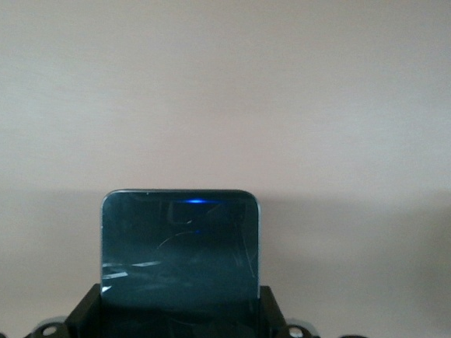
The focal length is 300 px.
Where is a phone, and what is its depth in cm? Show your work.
Position in the image: (180, 249)
Endpoints: (102, 278), (258, 279)
Apparent size = √((258 - 102)² + (279 - 278)²) = 156 px
Physical size ≈ 7.2 cm
Depth = focal length × physical size / apparent size = 300 × 7.2 / 156 = 13.8 cm
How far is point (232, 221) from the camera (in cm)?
14.0
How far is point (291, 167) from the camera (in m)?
0.26
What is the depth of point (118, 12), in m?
0.23
